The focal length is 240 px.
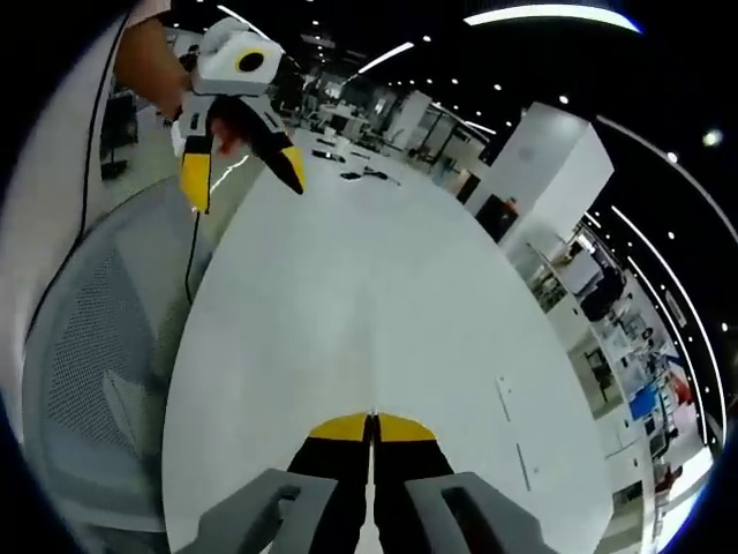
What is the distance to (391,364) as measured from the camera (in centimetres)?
37.6

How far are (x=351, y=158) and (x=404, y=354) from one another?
1.104 m

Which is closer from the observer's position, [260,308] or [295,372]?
[295,372]

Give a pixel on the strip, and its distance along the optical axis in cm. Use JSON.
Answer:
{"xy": [504, 398], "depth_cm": 42.9}

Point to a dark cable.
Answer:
[194, 241]

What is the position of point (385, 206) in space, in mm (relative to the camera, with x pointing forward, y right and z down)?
(818, 55, -322)

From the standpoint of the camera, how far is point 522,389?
478mm

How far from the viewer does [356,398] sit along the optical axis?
0.312m

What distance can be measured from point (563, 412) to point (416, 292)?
582mm

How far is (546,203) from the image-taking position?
6.584 ft

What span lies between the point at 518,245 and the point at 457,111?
485.6 cm

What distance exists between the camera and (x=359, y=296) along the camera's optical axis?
45.0 centimetres

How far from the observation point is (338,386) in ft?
1.028

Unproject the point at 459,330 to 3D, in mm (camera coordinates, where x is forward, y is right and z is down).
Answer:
(516, 199, 74)

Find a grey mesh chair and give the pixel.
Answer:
[92,346]

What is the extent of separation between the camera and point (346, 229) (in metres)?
0.592

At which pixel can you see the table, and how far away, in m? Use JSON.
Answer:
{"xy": [345, 289], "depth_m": 0.446}

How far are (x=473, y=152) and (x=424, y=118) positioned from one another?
5.100 ft

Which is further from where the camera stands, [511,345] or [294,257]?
[511,345]

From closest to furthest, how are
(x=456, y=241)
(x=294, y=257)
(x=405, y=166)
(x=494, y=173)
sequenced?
(x=294, y=257) < (x=456, y=241) < (x=405, y=166) < (x=494, y=173)

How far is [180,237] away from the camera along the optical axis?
290 millimetres
